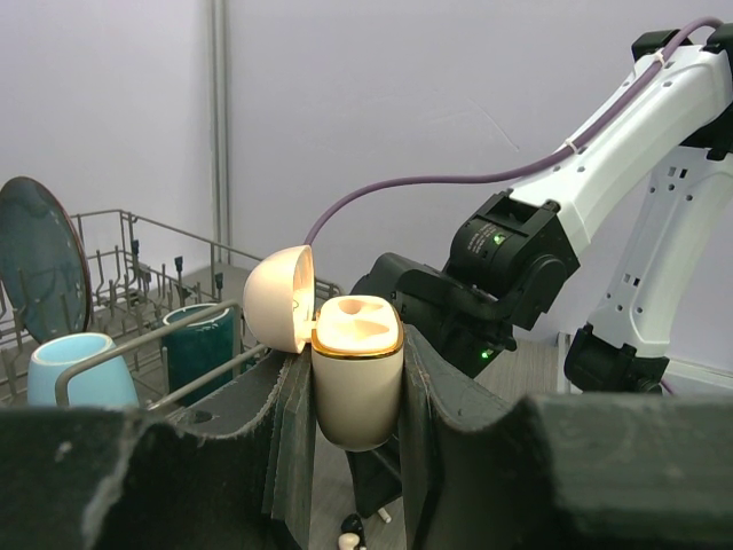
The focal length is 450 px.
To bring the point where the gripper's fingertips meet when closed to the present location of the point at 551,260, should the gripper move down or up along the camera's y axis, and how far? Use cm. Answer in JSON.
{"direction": "up", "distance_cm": 3.0}

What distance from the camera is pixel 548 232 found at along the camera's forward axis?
30.7 cm

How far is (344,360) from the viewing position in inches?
3.95

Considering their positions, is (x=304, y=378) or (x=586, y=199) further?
(x=586, y=199)

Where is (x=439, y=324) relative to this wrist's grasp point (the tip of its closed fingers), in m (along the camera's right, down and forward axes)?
(0.052, 0.014, 0.159)

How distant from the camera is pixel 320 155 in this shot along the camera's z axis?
85.8cm

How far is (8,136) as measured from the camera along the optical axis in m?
0.59

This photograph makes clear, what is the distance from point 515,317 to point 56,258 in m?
0.50

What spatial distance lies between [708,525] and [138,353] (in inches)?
25.51

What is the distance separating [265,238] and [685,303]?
0.78m

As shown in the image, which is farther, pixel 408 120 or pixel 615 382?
pixel 408 120

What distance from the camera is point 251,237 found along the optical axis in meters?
0.98

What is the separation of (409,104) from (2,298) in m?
0.67

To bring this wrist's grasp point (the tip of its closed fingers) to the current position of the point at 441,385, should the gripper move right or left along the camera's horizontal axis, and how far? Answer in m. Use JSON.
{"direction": "right", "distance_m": 0.018}

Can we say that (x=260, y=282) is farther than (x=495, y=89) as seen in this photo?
No

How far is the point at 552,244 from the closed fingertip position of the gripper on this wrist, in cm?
21.4

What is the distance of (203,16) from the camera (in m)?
0.84

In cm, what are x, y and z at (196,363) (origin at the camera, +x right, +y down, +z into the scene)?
(-17.4, 8.8, 45.6)

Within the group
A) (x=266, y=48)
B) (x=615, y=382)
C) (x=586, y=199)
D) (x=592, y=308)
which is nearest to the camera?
(x=586, y=199)

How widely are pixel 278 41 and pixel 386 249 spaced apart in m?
0.43

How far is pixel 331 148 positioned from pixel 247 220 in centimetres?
25.9

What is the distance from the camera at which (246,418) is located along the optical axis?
0.235 ft

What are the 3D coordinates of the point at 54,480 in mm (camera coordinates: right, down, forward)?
(-22, 14, 31)

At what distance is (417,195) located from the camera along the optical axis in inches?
31.53

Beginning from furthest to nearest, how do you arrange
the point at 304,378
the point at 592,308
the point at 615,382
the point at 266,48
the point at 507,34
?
1. the point at 266,48
2. the point at 592,308
3. the point at 507,34
4. the point at 615,382
5. the point at 304,378

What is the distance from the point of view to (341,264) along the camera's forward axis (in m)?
0.90

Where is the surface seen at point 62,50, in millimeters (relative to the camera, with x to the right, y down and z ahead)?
(-431, -319, 627)
